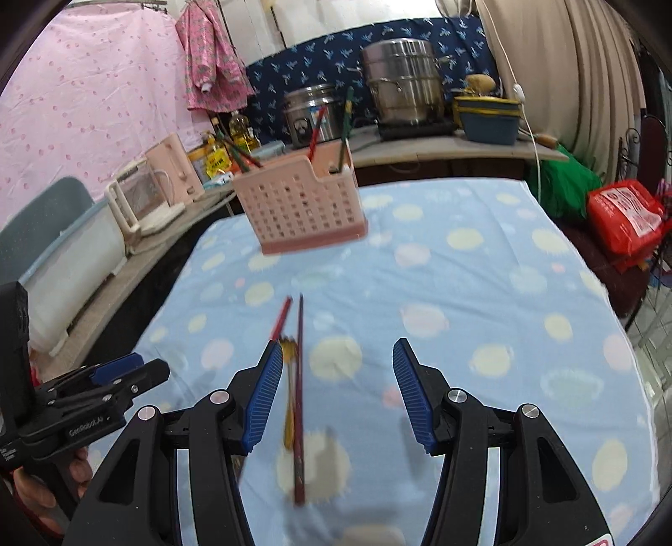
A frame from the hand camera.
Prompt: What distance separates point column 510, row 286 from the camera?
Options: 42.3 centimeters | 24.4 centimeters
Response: 24.4 centimeters

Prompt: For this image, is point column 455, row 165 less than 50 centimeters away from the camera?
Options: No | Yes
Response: No

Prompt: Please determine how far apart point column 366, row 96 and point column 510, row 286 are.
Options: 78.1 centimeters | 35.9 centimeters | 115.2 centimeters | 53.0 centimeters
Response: 115.2 centimeters

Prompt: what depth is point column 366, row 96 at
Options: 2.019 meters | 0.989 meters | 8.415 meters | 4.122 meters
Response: 0.989 meters

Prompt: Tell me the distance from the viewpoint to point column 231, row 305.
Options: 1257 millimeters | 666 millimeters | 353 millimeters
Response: 353 millimeters

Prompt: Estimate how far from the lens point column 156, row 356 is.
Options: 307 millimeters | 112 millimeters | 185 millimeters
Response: 307 millimeters

